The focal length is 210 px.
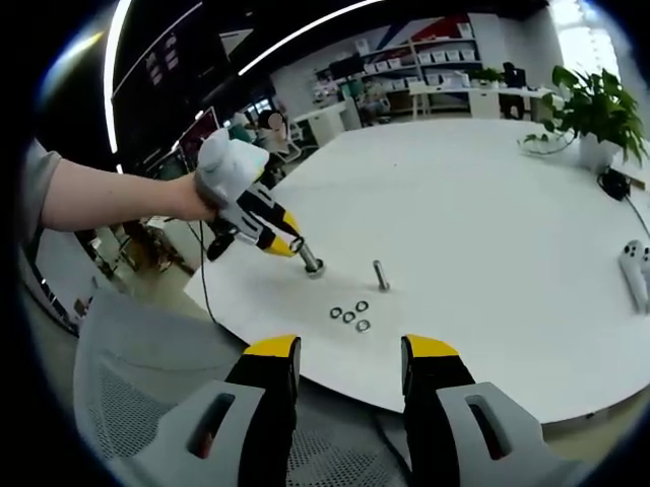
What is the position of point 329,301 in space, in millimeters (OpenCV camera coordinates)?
(-19, 92, 327)

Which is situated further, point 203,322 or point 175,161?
point 175,161

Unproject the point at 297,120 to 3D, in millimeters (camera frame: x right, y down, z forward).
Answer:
(-879, -2412, 3658)

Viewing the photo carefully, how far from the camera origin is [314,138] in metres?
3.862

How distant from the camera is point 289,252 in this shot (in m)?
0.313

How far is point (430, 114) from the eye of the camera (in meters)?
3.986

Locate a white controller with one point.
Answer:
(638, 272)

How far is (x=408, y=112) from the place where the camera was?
4.368m

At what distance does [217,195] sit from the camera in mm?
209

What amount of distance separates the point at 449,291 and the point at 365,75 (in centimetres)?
614.2

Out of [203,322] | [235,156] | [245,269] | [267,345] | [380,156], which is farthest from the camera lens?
[380,156]

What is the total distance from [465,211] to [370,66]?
600.0cm

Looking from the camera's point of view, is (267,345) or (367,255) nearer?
(267,345)

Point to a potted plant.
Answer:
(594,107)

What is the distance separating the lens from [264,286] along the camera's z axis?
0.405m

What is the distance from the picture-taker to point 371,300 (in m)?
0.303

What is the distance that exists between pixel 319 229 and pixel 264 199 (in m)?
0.203

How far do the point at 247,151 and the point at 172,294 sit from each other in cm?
282.7

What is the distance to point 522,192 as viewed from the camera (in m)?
0.344
